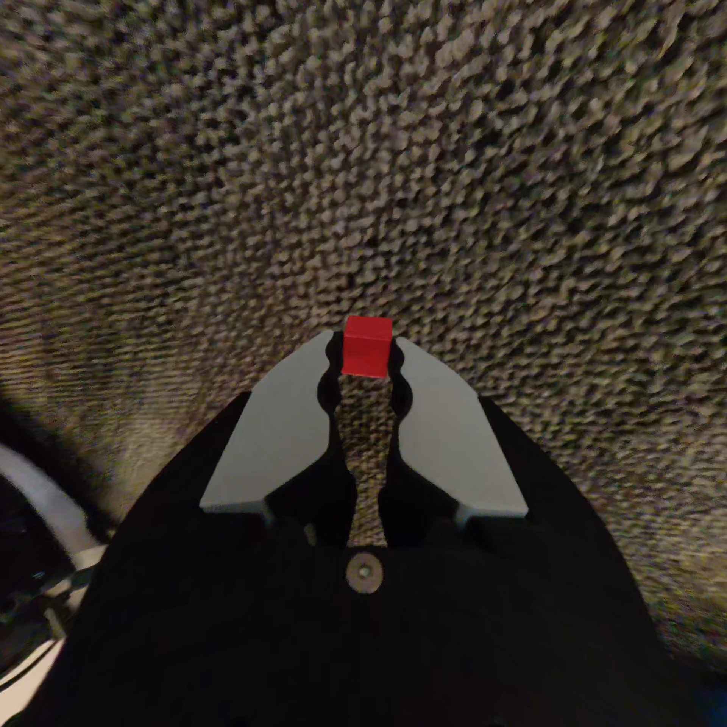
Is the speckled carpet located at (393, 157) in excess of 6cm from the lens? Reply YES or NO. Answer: YES
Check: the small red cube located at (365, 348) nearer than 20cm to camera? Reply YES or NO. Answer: YES
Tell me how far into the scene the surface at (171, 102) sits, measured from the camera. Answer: About 13.0cm
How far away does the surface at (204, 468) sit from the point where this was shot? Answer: About 7.0cm
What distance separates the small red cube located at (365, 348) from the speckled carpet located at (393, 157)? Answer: About 7.6cm
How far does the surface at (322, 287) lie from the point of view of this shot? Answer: About 15.9cm
